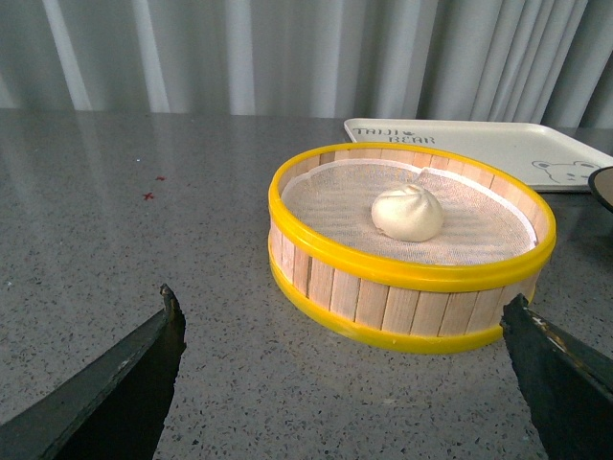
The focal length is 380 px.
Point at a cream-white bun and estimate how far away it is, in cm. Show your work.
Location: (407, 213)
Endpoints: (374, 224), (440, 205)
Size in pixels = √((440 − 374)² + (224 − 205)²) = 69 px
True size ≈ 5.3 cm
Depth = focal length × true size ÷ size in pixels = 380 × 5.3 ÷ 69 = 29.2 cm
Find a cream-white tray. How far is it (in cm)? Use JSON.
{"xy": [546, 158], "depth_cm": 59.3}
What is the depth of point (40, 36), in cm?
63.9
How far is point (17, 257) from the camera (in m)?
0.31
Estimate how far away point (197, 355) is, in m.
0.23
